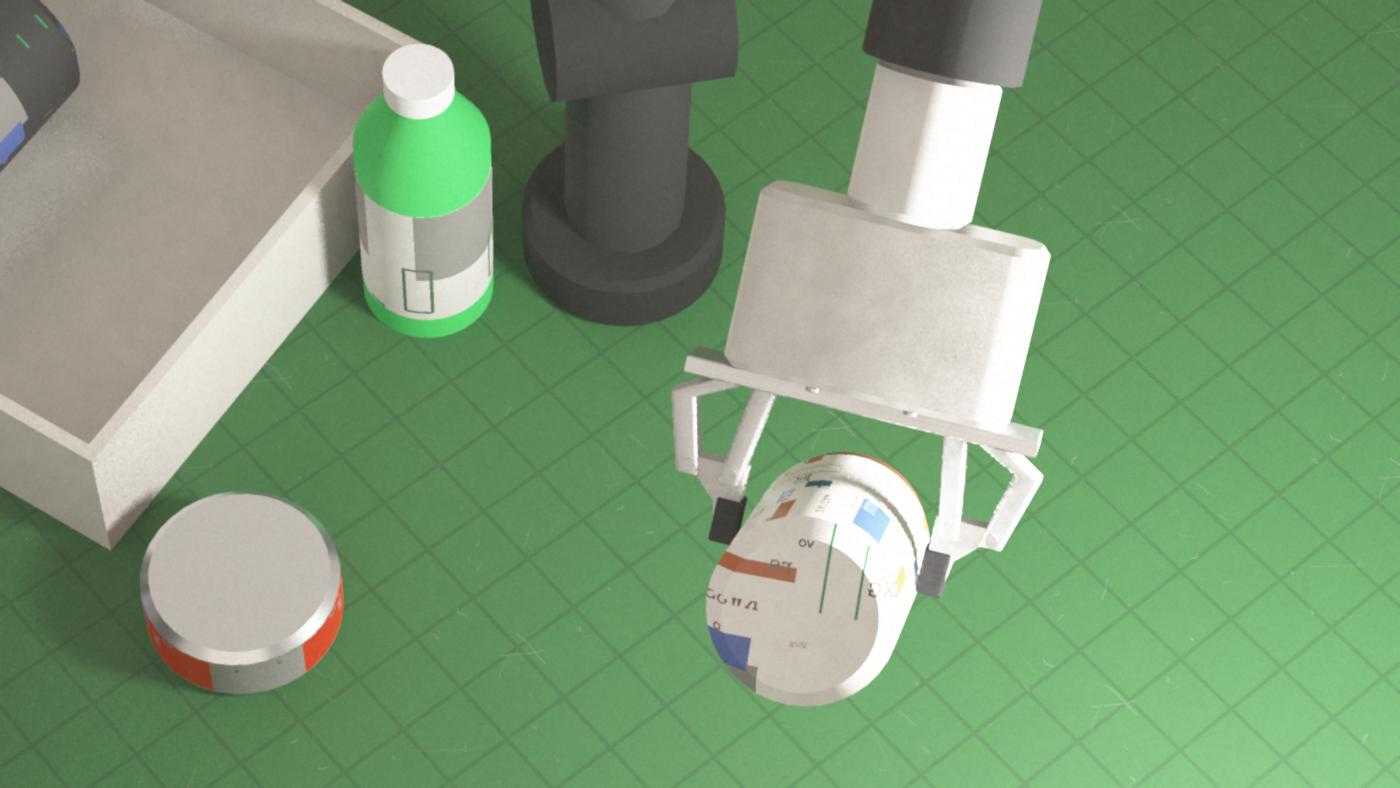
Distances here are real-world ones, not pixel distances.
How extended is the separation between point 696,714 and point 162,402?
26.6 cm

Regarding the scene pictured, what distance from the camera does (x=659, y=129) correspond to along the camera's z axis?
4.830 ft

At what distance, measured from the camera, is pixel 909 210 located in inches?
44.43

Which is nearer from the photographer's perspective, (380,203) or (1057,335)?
(380,203)

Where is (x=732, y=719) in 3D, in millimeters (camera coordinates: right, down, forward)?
(14, 140, 1460)

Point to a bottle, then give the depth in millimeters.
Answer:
(424, 198), 1465 millimeters

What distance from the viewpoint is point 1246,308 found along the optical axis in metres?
1.584

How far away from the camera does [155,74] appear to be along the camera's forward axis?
5.340ft

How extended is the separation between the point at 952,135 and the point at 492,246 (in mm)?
458

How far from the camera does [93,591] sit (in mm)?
1480

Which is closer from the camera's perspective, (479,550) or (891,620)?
(891,620)

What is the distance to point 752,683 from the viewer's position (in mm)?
1122

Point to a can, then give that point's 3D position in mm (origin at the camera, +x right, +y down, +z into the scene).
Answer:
[242,592], at (-194, 84, 1443)

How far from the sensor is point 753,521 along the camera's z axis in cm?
113.3

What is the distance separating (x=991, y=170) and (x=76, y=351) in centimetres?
43.7

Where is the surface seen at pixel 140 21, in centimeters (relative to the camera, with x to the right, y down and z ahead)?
(-27.0, -18.0, 164.4)

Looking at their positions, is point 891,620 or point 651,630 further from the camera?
point 651,630

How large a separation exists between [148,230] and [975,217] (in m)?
0.387

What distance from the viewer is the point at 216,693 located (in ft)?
4.778
